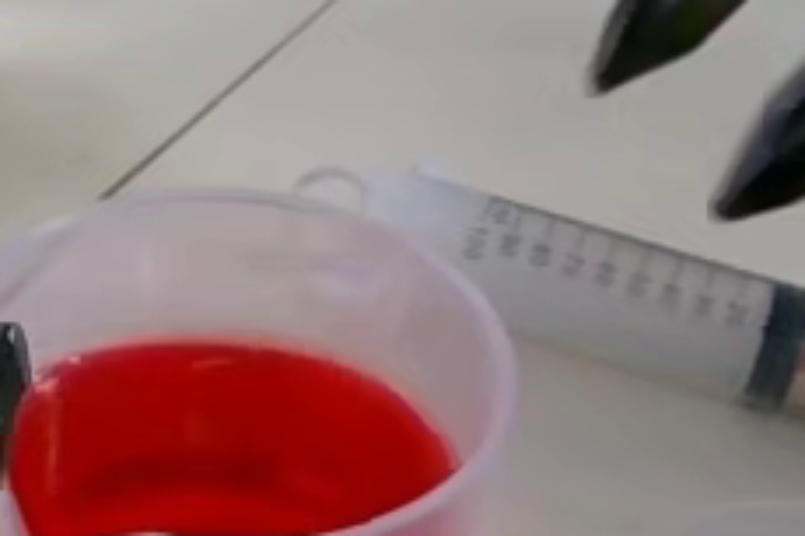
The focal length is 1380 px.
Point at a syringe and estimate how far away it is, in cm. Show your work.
Position in the image: (593, 292)
Edges: (621, 365), (657, 248)
Span in the image = sqrt((657 - 621)**2 + (365 - 248)**2) = 122 px
Actual span ~ 3.5 cm
Depth = focal length * actual span / span in the image = 1380 * 3.5 / 122 = 39.6 cm
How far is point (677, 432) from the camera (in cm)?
37.4
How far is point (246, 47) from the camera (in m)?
0.532
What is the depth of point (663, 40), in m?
0.357
